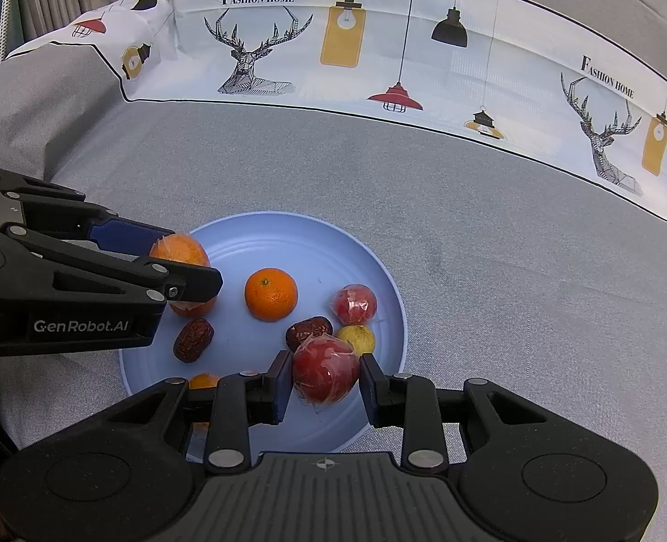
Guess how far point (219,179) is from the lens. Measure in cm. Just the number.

33.9

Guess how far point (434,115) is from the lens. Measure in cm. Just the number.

44.1

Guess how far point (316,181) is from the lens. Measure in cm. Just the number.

34.1

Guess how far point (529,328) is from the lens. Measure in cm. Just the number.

24.9

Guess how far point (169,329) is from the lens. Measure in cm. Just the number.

22.9

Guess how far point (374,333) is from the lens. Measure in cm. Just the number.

22.8

